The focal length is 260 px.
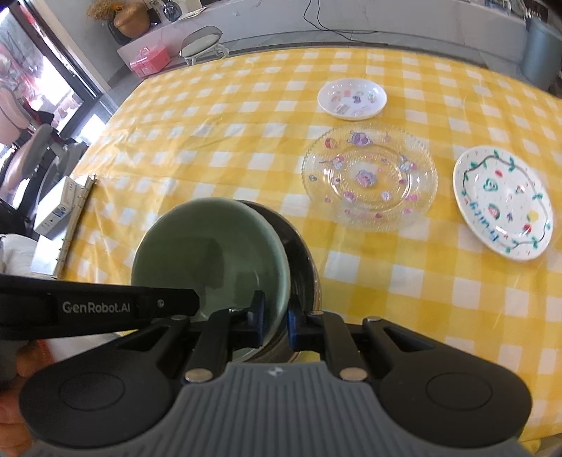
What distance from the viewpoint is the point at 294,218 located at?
0.271 meters

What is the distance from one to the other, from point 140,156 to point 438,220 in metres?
0.455

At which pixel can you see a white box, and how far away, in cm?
[60, 211], 36.1 cm

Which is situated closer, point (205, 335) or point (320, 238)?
point (205, 335)

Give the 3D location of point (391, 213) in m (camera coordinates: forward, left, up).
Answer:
(0.243, -0.114, 0.023)

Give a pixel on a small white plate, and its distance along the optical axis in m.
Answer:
(351, 98), 0.323 m

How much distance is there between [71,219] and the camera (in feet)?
1.205

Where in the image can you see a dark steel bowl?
(302, 253)

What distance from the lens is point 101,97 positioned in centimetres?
187.6

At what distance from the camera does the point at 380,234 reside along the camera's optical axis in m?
0.239

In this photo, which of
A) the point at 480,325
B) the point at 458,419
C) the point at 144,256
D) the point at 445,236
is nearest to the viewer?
the point at 458,419

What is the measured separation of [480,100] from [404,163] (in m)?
0.217

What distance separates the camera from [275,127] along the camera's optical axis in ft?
1.105

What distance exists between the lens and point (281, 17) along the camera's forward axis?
119.6 centimetres

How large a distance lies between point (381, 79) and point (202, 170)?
30.5 centimetres

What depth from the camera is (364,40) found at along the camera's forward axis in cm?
108.0

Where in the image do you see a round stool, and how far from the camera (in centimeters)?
(202, 42), 111.8 centimeters

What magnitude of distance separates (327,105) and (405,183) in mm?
158

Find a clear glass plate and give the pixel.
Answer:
(369,176)

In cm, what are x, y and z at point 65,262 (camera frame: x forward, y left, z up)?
(35.0, 37.1, -4.4)

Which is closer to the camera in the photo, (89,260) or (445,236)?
(445,236)

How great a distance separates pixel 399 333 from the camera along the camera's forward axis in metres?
0.076

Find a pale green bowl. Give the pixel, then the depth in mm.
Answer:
[211,253], 158 mm
